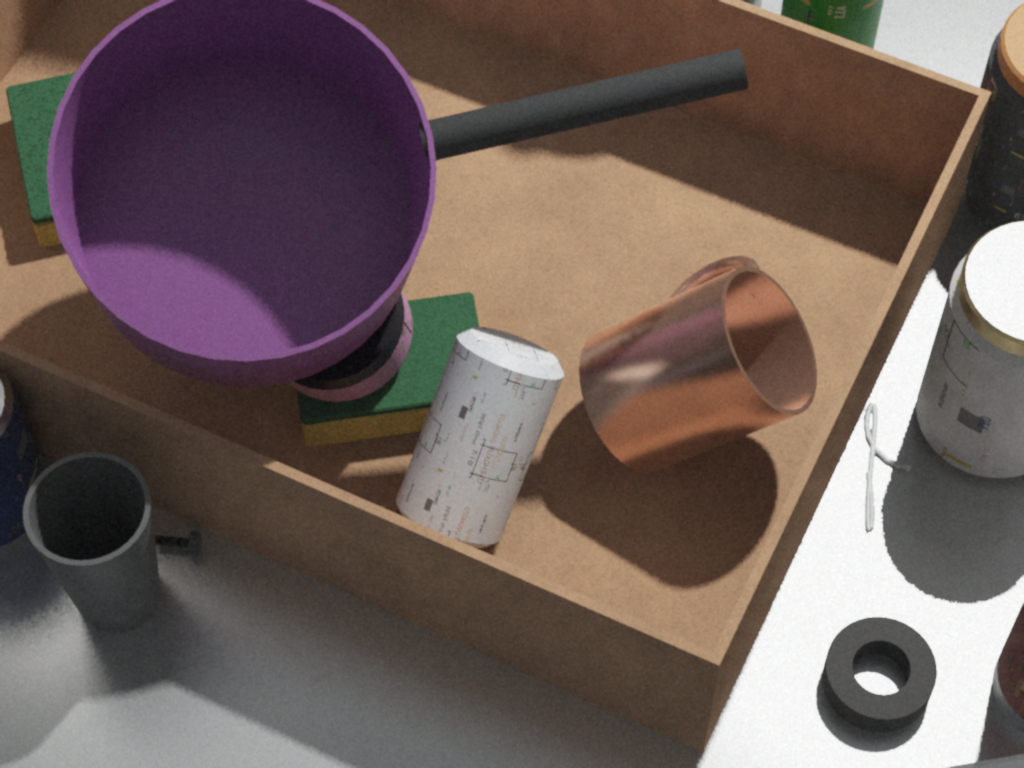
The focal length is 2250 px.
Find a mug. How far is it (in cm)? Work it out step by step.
Location: (692, 370)
Endpoints: (585, 406), (802, 319)
Span in pixels = √((802 - 585)² + (406 - 319)²) = 234 px
True span ≈ 13.4 cm
Depth = focal length · true span / span in pixels = 2250 · 13.4 / 234 = 128.8 cm
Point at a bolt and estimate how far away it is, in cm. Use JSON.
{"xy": [182, 542], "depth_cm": 128.7}
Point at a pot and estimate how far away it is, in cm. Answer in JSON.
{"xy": [277, 177], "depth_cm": 127.7}
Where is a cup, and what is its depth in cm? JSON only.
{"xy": [93, 526], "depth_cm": 125.6}
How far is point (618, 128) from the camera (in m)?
1.44
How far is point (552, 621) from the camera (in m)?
1.18
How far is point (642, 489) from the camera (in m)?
1.31
